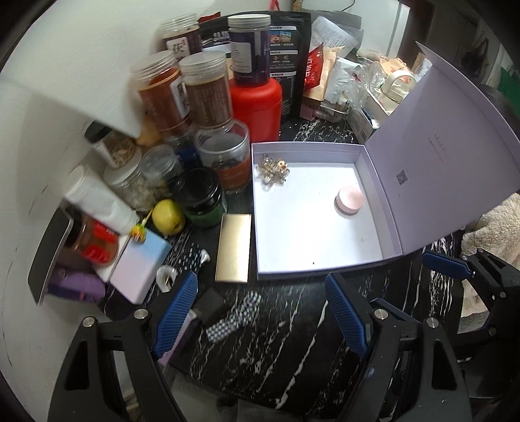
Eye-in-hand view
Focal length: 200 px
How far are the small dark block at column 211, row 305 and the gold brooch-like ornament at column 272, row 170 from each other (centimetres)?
23.9 cm.
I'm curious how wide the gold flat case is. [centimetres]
4.5 cm.
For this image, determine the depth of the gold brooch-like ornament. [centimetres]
34.0 cm.
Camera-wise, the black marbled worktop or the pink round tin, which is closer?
The black marbled worktop.
